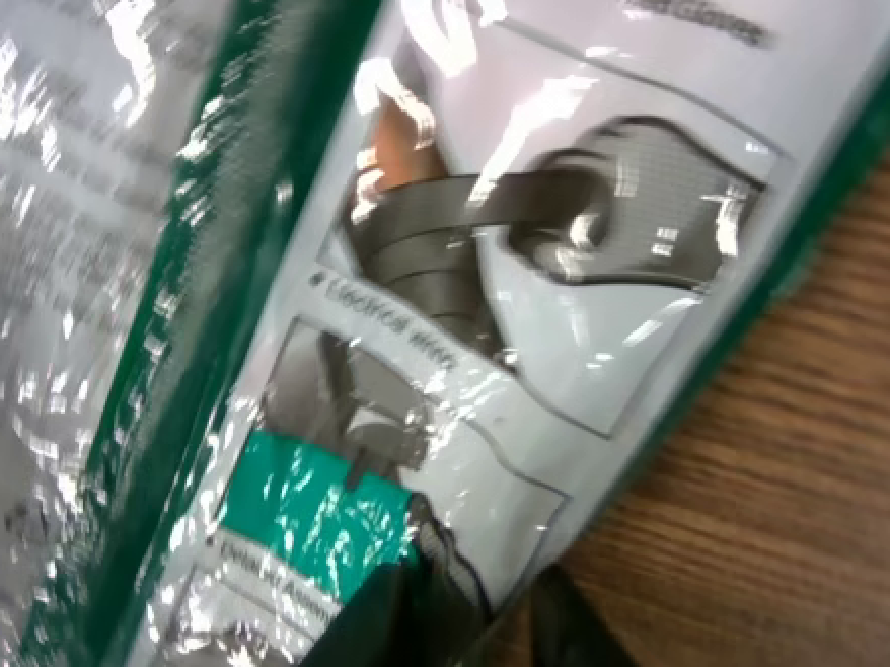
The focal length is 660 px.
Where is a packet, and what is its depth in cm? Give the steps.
Position in the image: (605, 144)
Opposite edges: (313, 192), (659, 436)
Size in the image = sqrt((659 - 313)**2 + (436 - 192)**2) = 423 px
Actual size ~ 6.1 cm
Distance = focal length * actual size / size in the image = 660 * 6.1 / 423 = 9.5 cm
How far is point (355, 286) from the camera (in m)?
0.10
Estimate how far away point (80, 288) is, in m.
0.11
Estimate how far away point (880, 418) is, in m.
0.09
